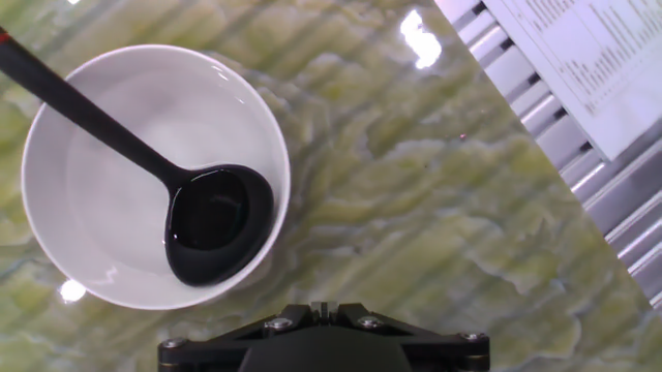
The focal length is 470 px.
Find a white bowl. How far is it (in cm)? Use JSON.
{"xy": [167, 89], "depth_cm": 36.6}
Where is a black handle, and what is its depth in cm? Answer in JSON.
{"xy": [22, 65], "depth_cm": 28.9}
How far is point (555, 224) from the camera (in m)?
0.43
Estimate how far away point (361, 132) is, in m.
0.41
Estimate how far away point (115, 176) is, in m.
0.38
